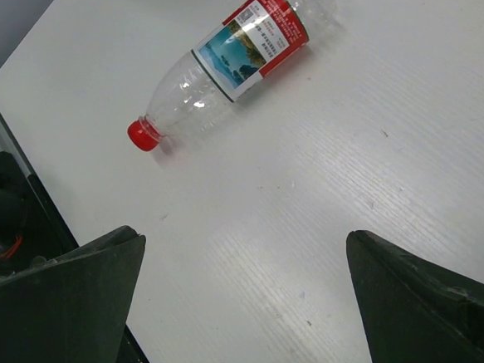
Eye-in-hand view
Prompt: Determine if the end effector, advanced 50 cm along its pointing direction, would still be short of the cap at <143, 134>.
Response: No.

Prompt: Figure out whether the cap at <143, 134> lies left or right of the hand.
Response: Left.

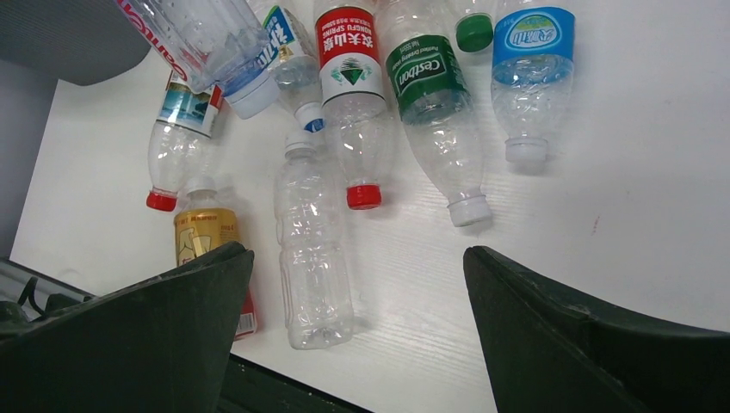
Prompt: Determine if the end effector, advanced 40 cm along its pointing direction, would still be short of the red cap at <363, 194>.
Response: No.

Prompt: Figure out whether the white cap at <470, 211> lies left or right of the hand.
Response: Right.

